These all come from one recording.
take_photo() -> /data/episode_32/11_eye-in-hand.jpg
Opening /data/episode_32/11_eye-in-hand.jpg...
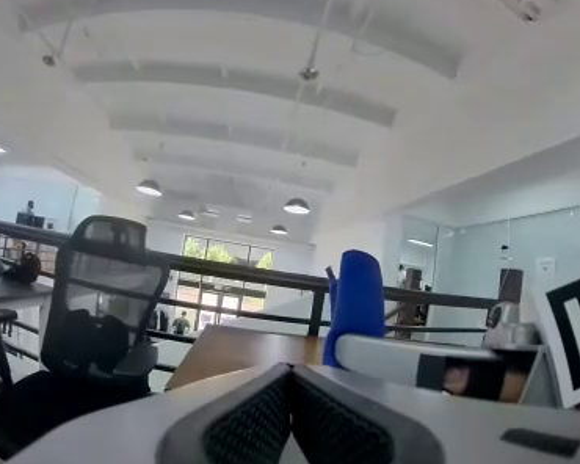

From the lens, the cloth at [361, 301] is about 0.5 feet away.
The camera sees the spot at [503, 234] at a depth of 10.2 feet.
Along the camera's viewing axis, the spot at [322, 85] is 10.4 feet out.
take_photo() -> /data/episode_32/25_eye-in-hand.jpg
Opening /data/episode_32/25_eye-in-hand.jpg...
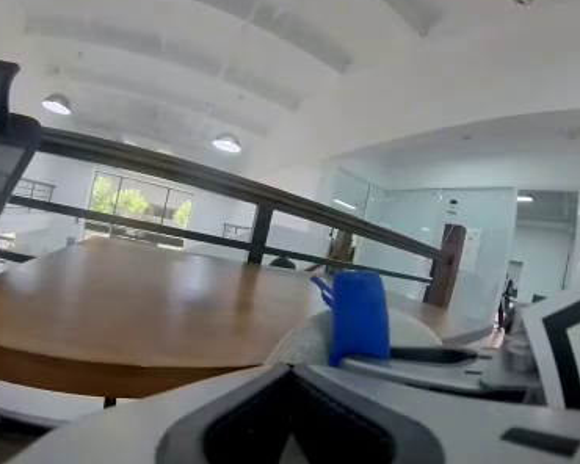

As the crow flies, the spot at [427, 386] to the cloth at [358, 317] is 0.2 feet.
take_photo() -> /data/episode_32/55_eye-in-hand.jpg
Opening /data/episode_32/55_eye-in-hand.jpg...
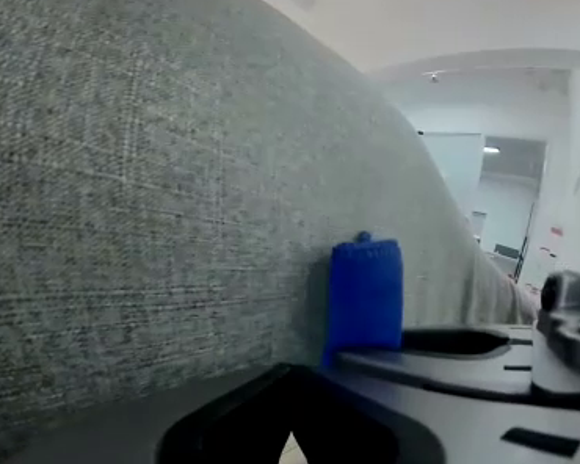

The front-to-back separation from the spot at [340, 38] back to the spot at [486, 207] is 9.1 feet.
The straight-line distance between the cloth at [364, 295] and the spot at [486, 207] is 23.4 feet.
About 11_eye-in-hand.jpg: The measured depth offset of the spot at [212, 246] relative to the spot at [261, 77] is 11.2 feet.
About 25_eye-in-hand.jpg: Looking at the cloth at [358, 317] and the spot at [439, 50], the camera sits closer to the cloth at [358, 317].
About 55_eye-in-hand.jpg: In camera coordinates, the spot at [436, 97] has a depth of 10.4 feet.
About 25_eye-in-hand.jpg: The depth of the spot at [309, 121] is 13.2 feet.
